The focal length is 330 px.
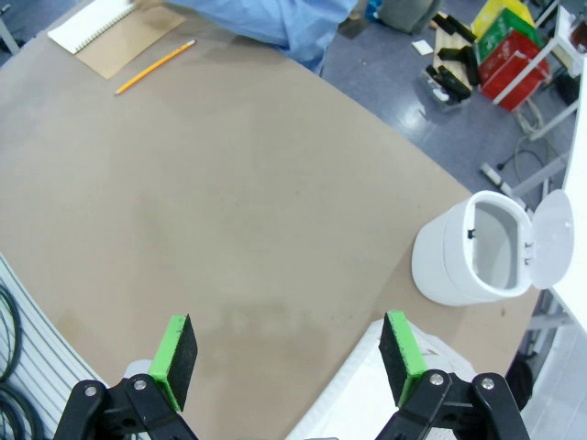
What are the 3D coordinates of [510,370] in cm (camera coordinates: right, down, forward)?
(105.1, 69.9, 127.5)

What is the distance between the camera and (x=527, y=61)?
146.6 cm

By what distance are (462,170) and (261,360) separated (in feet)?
5.372

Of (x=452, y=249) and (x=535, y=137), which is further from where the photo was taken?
(x=535, y=137)

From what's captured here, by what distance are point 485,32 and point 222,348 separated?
2.657m

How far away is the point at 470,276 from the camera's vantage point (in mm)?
347

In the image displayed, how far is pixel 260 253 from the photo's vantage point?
1.501 feet

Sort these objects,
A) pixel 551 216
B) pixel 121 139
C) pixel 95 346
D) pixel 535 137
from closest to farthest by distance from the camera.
1. pixel 551 216
2. pixel 95 346
3. pixel 121 139
4. pixel 535 137

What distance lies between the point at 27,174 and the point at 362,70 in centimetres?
175.5

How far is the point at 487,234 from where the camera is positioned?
17.97 inches

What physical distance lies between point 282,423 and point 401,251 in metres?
0.304

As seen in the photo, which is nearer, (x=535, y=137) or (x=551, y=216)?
(x=551, y=216)

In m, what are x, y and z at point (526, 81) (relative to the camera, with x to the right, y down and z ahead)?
(1.469, -0.926, 1.592)

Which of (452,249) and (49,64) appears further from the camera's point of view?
(49,64)

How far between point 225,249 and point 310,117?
257 mm

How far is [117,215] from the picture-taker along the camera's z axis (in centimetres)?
44.3

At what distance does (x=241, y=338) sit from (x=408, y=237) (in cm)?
28.9

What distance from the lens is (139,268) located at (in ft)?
1.403

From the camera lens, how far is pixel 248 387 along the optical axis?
0.405 meters

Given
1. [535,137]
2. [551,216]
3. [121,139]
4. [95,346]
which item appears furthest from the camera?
[535,137]

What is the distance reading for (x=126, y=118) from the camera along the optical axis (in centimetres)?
48.6

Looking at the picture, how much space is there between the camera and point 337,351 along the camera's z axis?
434mm

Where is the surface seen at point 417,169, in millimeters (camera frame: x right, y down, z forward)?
(209, -99, 534)
